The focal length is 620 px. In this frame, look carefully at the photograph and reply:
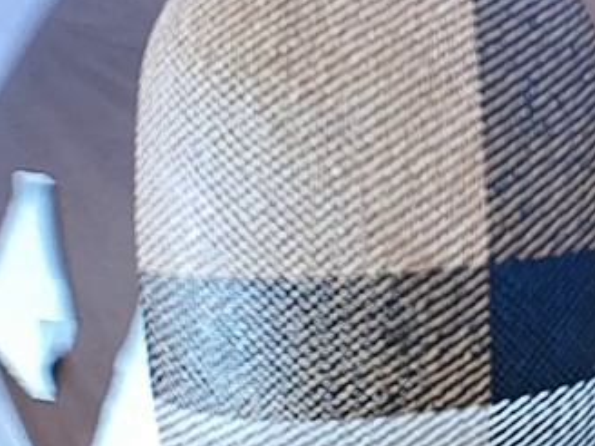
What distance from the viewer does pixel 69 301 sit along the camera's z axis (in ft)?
1.270

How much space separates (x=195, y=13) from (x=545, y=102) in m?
0.041

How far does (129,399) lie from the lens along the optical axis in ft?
1.071

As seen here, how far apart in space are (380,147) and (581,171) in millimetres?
24

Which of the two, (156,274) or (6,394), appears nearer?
(156,274)

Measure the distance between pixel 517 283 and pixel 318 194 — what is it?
2.3 cm

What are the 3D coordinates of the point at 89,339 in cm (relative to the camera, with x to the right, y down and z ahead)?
(-12.8, 7.3, 36.2)

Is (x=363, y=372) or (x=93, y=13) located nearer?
(x=363, y=372)

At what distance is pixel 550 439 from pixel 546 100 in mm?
39

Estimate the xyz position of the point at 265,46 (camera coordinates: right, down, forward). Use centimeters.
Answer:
(-0.4, -1.9, 6.4)

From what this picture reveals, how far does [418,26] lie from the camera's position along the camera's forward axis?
0.062 meters

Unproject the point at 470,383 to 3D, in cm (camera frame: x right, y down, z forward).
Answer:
(1.8, 1.7, 6.3)

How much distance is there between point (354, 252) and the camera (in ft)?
0.207

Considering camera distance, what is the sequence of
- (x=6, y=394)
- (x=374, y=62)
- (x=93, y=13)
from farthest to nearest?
1. (x=93, y=13)
2. (x=6, y=394)
3. (x=374, y=62)

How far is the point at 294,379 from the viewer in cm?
6.5

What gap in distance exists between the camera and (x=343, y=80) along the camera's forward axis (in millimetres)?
63

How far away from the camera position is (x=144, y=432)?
31.2 centimetres

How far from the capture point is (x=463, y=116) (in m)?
0.062

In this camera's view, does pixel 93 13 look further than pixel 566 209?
Yes

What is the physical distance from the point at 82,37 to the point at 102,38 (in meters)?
0.039

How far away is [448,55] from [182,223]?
3.4 cm

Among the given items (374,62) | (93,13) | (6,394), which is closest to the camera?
(374,62)

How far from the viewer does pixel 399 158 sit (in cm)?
6.2
